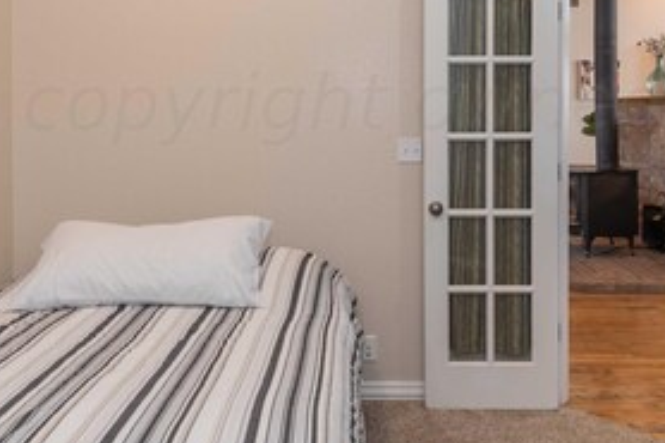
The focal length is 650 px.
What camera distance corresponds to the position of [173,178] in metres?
2.98

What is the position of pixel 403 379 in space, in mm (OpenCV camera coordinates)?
(329, 696, 3159)

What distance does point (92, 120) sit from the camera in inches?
115

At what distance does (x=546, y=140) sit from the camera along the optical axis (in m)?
2.80

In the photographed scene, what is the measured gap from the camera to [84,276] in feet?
7.78

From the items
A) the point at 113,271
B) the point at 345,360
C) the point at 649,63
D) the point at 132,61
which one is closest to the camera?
the point at 345,360

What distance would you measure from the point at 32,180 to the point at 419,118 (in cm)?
179

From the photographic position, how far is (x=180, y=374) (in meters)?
1.81

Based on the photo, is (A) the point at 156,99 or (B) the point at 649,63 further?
(B) the point at 649,63

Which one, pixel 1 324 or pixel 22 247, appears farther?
pixel 22 247

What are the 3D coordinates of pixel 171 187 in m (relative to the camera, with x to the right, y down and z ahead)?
(-0.74, -0.17, 2.99)

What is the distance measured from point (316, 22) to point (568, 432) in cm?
204

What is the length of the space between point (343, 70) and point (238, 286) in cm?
112

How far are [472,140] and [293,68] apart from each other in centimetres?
87

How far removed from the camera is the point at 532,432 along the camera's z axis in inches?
113

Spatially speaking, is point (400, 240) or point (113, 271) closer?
point (113, 271)

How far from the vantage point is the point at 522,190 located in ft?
9.49

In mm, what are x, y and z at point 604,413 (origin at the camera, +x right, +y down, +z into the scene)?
(1208, 817, 3042)

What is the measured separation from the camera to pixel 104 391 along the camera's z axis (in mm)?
1709

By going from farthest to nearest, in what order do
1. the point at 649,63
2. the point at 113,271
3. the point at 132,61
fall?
the point at 649,63 > the point at 132,61 > the point at 113,271

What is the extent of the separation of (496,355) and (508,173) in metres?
0.82

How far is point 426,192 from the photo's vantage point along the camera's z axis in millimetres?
2874

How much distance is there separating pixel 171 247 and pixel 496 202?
55.9 inches
